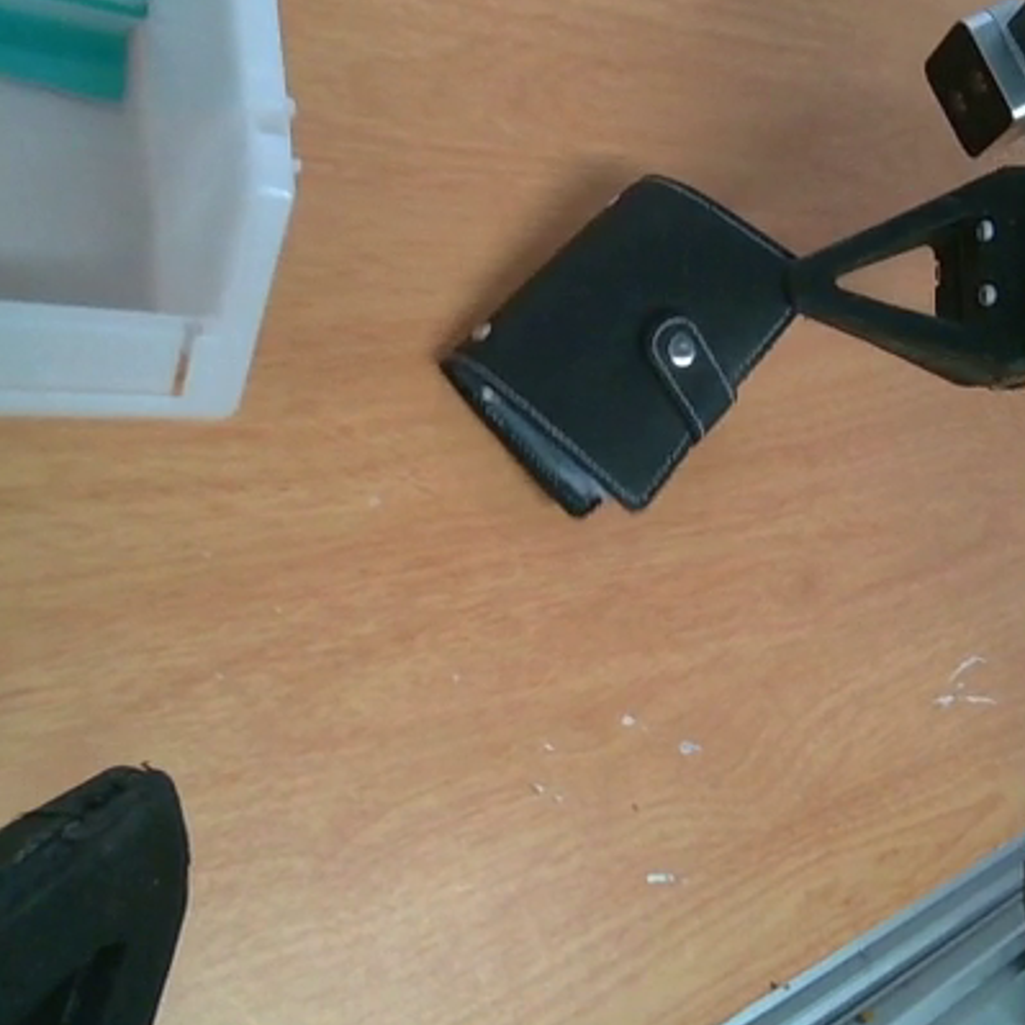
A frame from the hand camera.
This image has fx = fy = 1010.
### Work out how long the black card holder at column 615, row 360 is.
around 4.4 in

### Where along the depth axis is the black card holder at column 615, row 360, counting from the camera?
around 12.9 in

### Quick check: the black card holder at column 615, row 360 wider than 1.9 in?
yes

